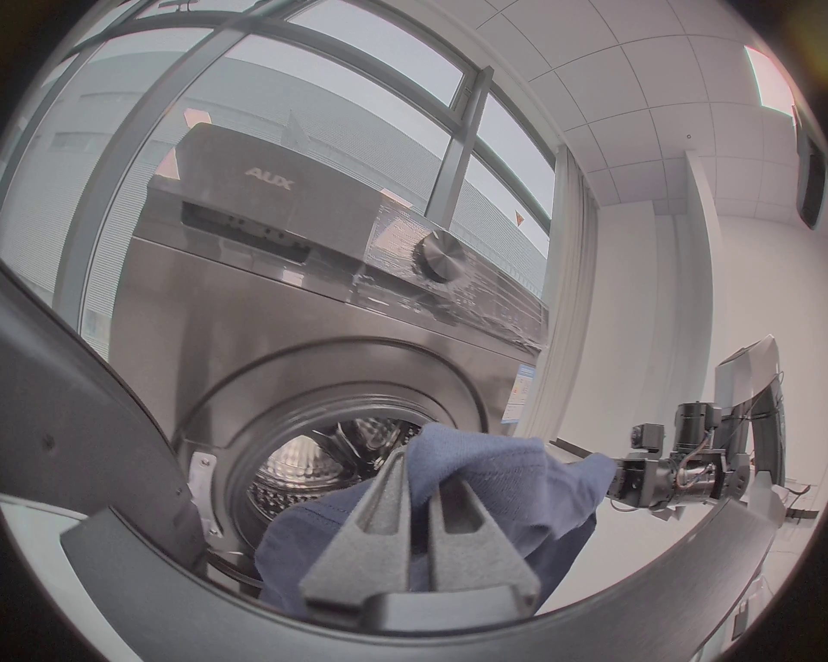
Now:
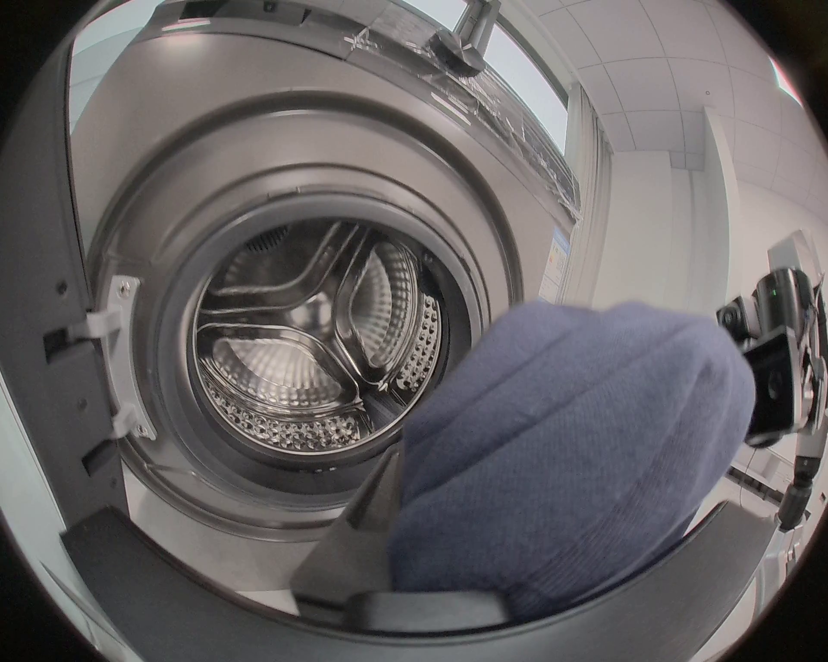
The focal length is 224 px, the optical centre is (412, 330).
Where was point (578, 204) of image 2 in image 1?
[545, 335]
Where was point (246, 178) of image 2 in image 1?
[286, 399]
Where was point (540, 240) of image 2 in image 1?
[504, 382]
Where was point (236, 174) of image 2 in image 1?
[279, 397]
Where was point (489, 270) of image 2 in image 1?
[458, 418]
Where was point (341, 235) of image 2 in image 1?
hidden
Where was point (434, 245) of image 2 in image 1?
[414, 419]
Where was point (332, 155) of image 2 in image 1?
[343, 376]
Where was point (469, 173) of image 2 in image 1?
[444, 361]
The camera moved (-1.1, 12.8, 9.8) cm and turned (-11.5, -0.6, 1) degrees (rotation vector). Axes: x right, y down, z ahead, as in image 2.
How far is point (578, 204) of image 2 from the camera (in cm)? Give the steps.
In image 1: (545, 335)
Lens distortion: too large to triangulate
Depth by eye: about 27.2 cm
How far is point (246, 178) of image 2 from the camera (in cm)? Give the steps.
In image 1: (286, 399)
Lens distortion: too large to triangulate
Depth by eye: about 10.6 cm
